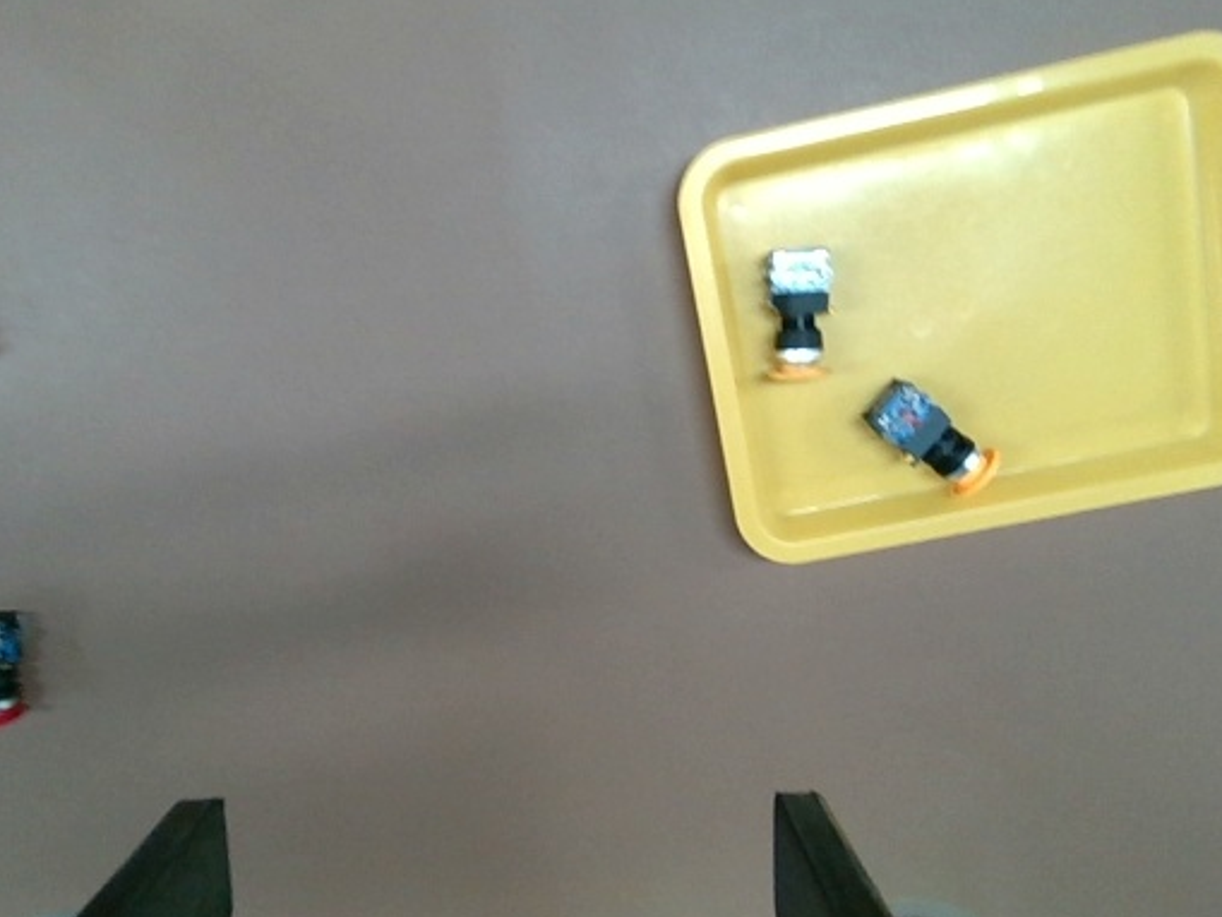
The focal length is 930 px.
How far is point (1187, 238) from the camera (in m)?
0.565
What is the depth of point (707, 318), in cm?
57.2
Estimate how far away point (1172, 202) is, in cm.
56.1
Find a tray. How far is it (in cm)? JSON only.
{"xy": [1086, 183], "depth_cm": 56.1}
